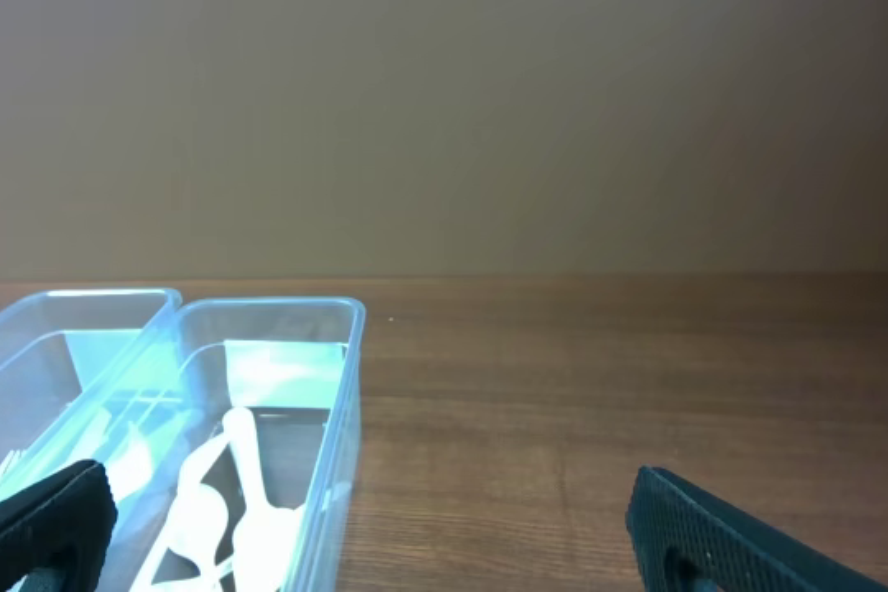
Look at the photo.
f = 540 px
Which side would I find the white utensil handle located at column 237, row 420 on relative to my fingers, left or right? left
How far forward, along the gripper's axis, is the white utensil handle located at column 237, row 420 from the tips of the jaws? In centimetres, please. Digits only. 24.3
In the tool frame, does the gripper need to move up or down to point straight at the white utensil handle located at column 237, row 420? down
